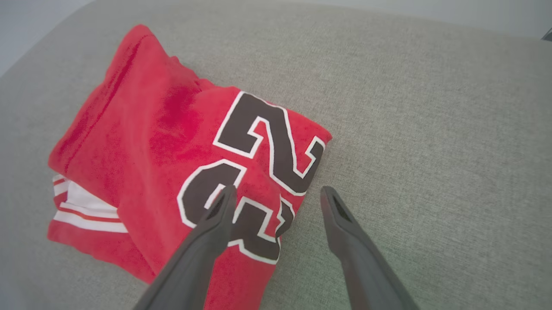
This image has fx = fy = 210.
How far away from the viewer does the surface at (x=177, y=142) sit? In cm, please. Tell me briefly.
Close to 13.8 centimeters.
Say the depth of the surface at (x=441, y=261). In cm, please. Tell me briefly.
Estimated at 13.4 centimeters.
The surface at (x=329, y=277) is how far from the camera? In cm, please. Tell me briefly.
It's 14.2 centimeters away.
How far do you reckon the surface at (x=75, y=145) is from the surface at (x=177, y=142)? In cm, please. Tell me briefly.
I'd say 11.4 centimeters.
